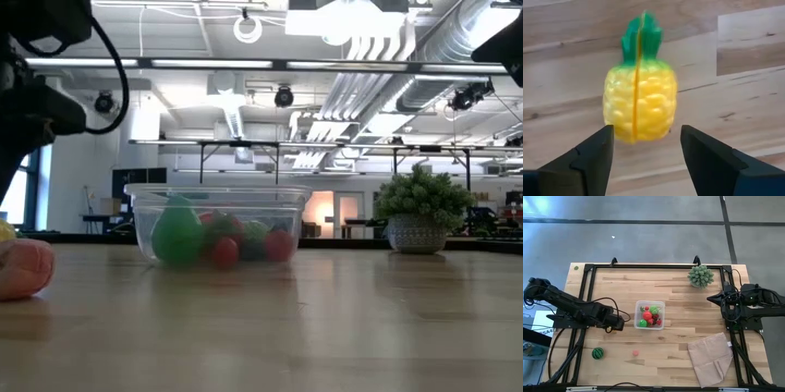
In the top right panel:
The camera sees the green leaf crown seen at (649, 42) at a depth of 4.4 in.
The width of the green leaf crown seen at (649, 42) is 1.0 in.
